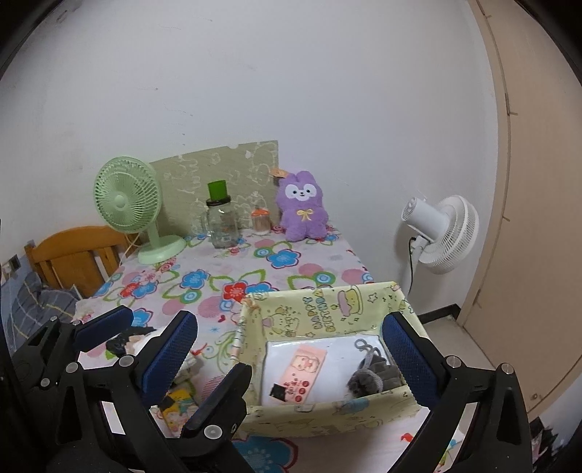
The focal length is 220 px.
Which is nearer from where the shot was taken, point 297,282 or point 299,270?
point 297,282

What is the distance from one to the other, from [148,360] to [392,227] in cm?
89.1

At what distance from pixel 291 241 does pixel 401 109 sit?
0.617 metres

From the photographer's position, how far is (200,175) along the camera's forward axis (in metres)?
0.665

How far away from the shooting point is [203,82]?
52.3 cm

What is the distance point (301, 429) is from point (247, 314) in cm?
14.0

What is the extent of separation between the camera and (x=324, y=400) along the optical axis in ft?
0.717

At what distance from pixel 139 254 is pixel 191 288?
0.303 meters

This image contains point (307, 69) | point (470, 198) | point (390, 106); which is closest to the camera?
point (307, 69)

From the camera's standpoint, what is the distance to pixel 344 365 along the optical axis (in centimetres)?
26.2

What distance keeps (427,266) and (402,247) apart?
216 millimetres

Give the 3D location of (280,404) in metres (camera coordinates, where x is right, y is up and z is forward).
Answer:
(-0.009, -0.180, 0.216)

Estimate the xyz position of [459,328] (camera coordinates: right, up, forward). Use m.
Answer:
(1.083, -0.502, 1.052)

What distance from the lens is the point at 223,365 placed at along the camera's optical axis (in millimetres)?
282

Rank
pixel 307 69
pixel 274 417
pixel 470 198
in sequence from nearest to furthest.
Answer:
pixel 274 417, pixel 307 69, pixel 470 198

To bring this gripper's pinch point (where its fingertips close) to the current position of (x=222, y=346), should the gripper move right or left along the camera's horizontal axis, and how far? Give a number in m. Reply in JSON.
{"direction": "left", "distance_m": 0.104}

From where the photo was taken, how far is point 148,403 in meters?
0.054

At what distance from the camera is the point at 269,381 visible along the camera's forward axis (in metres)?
0.244

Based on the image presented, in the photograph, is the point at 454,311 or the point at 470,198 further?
the point at 454,311

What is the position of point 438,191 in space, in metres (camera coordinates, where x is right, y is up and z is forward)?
(0.622, 0.239, 0.764)

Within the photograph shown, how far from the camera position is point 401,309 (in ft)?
0.770

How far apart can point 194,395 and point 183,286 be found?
284 millimetres

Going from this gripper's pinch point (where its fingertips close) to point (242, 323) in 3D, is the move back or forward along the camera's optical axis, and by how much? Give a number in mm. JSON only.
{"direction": "forward", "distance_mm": 99}

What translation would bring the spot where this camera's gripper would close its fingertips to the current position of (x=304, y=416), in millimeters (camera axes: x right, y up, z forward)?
(11, -93, 9)

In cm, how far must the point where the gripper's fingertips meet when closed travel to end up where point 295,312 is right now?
15.6

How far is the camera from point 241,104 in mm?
577

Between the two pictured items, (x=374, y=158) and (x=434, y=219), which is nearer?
(x=434, y=219)
